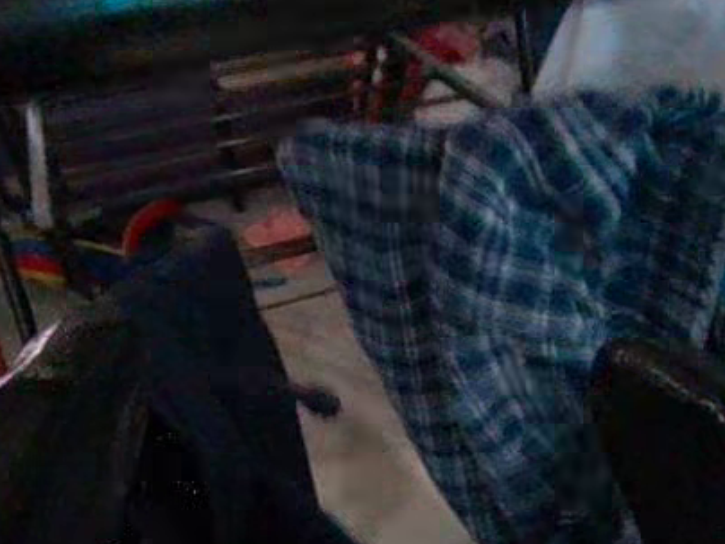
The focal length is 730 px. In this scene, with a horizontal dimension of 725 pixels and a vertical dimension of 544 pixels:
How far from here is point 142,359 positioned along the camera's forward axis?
0.309ft

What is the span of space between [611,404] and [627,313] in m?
0.122

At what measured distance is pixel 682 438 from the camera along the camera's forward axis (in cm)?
7.9

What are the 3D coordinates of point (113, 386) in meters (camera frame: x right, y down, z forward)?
(-0.029, 0.013, 0.081)

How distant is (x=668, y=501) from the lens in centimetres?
8.3

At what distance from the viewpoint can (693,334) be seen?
0.203m

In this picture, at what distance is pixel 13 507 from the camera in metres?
0.060

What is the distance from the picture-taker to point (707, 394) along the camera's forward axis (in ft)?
0.250

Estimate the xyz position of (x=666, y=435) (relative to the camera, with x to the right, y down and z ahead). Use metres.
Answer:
(0.034, 0.018, 0.082)

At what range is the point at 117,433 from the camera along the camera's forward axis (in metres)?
0.082

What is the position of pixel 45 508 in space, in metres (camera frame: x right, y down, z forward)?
(-0.029, 0.022, 0.064)

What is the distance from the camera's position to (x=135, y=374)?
0.295 ft

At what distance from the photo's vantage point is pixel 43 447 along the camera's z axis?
0.215 feet

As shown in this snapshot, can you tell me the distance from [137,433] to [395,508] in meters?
0.825
